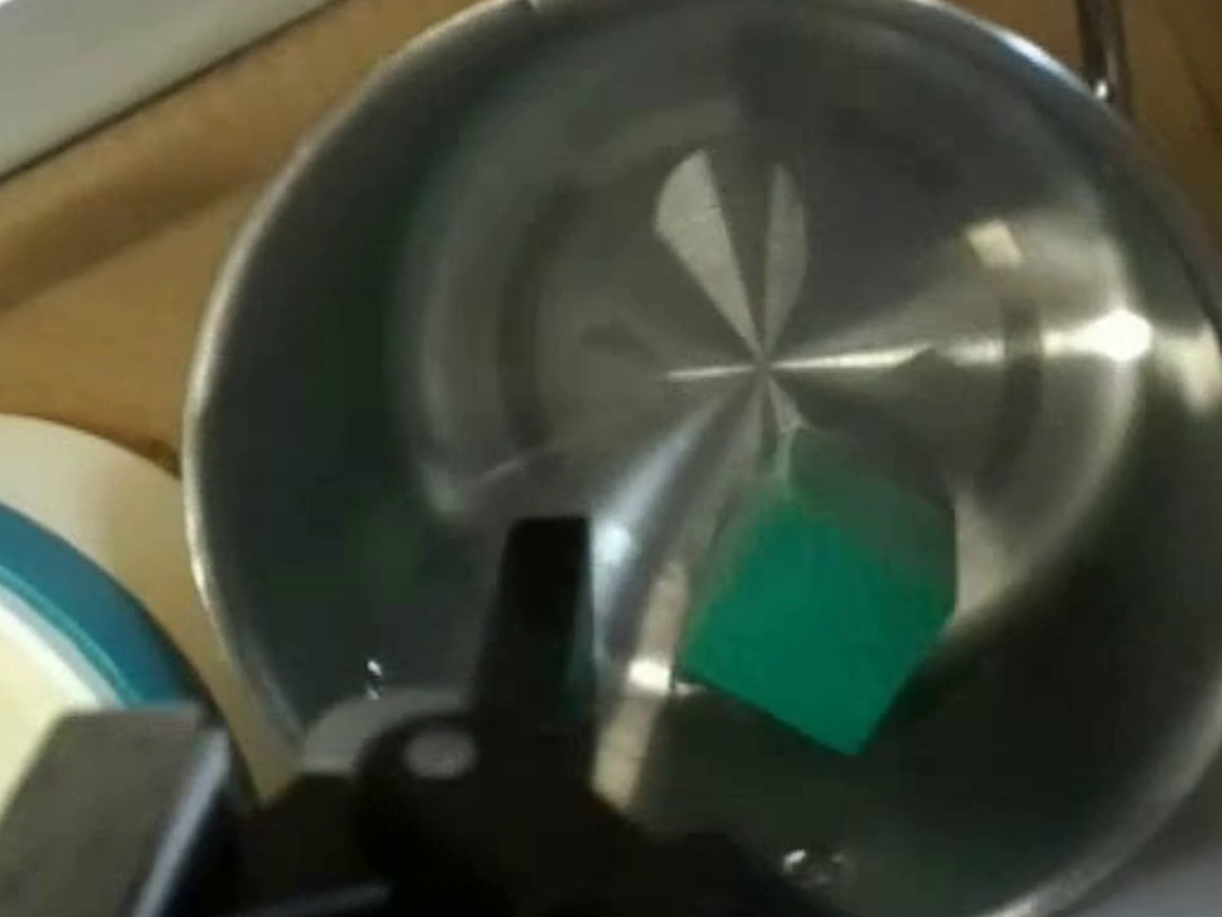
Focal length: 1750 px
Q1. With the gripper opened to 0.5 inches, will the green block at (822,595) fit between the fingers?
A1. no

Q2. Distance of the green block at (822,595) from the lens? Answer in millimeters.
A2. about 235 millimeters

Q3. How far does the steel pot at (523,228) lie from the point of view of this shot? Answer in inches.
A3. about 9.7 inches

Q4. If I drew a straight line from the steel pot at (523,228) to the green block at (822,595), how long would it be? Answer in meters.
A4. about 0.066 meters

